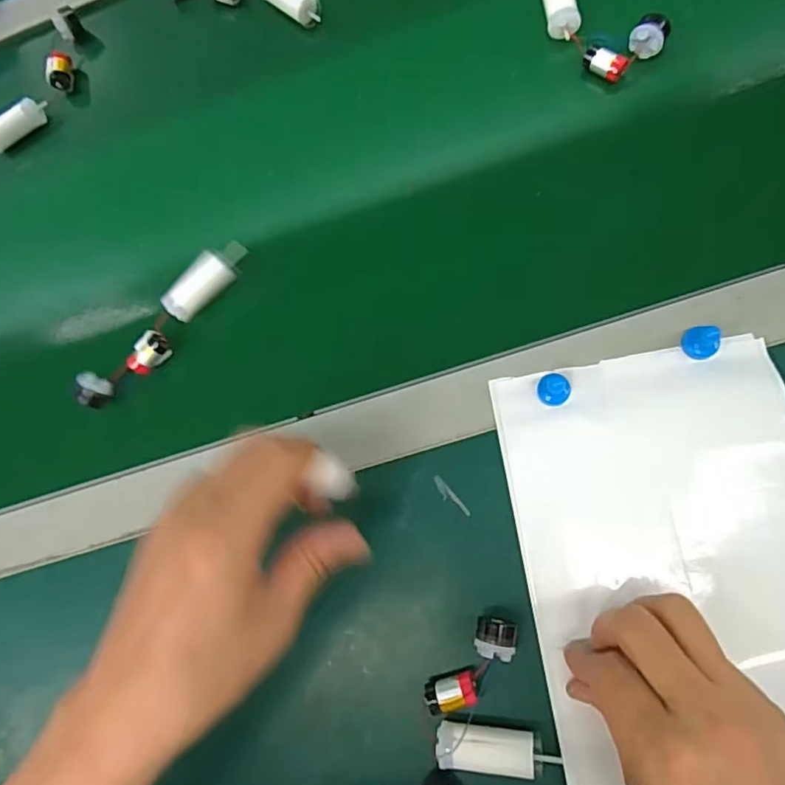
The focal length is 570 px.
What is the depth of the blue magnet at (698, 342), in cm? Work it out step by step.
Edges: (680, 342), (721, 342)
True size ≈ 2.3 cm
Size in the image = 721 − 680 = 41 px
Depth = focal length × true size ÷ size in the image = 570 × 2.3 ÷ 41 = 32.0 cm
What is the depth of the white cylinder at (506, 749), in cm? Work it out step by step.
Edges: (435, 744), (562, 760)
True size ≈ 6.6 cm
Size in the image = √((562 − 435)² + (760 − 744)²) = 128 px
Depth = focal length × true size ÷ size in the image = 570 × 6.6 ÷ 128 = 29.4 cm
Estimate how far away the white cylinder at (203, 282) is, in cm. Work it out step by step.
Edges: (240, 244), (169, 315)
True size ≈ 6.8 cm
Size in the image = √((240 − 169)² + (315 − 244)²) = 100 px
Depth = focal length × true size ÷ size in the image = 570 × 6.8 ÷ 100 = 38.8 cm
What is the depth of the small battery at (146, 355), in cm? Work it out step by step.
Edges: (159, 330), (125, 371)
True size ≈ 3.6 cm
Size in the image = √((159 − 125)² + (371 − 330)²) = 53 px
Depth = focal length × true size ÷ size in the image = 570 × 3.6 ÷ 53 = 38.7 cm
